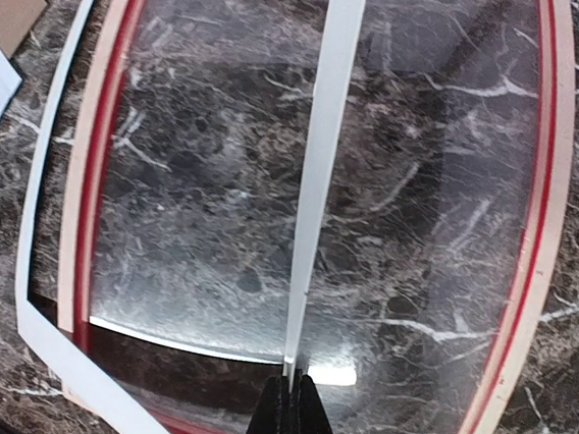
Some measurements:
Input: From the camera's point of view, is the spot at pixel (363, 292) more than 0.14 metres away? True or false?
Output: true
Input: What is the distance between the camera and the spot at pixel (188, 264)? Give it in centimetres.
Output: 22.7 centimetres
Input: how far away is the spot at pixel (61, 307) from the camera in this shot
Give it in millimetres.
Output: 225 millimetres
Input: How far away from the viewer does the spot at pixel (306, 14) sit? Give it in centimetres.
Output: 20.8 centimetres
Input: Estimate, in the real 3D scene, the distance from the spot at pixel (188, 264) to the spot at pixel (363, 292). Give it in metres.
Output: 0.117 metres
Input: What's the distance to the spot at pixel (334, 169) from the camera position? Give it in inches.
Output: 8.3 inches
